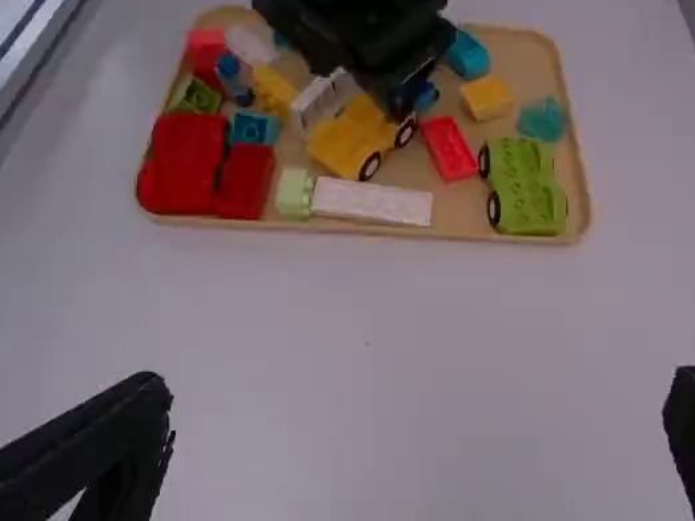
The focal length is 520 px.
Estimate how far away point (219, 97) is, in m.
0.47
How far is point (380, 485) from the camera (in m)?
0.33
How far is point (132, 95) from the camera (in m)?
0.48
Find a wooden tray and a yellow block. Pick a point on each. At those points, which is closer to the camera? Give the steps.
Wooden tray: pixel (526, 60), depth ≈ 55.7 cm
Yellow block: pixel (487, 95), depth ≈ 49.3 cm
Depths: 49.3 < 55.7
Closer: yellow block
